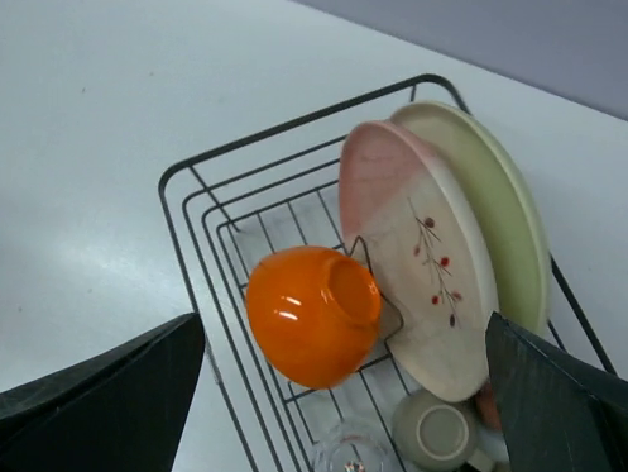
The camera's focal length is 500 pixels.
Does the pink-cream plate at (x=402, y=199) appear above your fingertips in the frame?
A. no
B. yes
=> B
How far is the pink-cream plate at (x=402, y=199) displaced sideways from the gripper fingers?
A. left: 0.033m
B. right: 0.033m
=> B
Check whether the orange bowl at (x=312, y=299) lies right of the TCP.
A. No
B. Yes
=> A
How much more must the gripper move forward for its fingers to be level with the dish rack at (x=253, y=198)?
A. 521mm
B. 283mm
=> B
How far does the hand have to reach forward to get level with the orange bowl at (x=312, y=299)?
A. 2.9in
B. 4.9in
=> B
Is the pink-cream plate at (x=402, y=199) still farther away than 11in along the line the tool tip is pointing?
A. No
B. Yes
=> A
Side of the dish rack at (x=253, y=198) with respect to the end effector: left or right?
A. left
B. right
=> A
